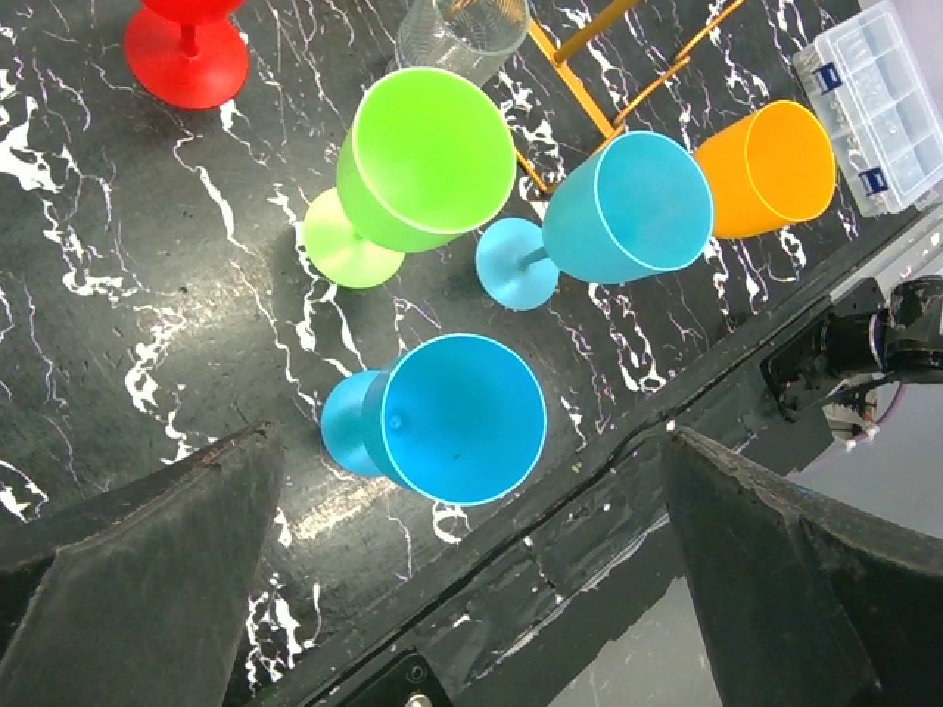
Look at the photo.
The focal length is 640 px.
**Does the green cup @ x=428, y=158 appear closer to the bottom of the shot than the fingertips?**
No.

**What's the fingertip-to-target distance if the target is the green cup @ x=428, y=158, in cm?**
24.5 centimetres.

